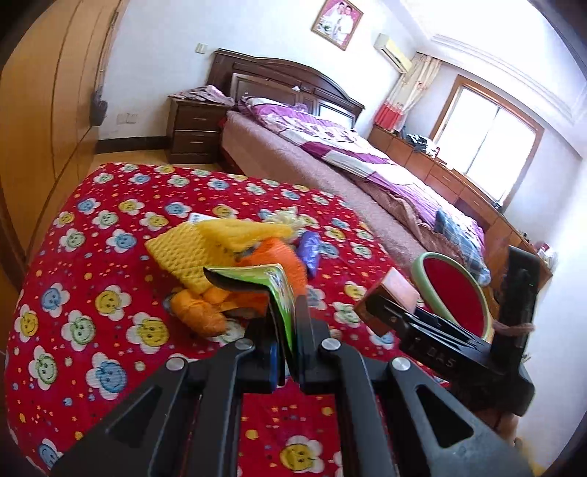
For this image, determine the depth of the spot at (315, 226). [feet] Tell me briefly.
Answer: Its depth is about 1.3 ft.
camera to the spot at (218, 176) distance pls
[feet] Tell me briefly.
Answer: The spot at (218, 176) sits about 1.3 ft away.
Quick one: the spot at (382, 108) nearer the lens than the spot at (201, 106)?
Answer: No
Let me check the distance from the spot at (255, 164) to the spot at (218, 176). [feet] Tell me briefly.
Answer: ~3.0 ft
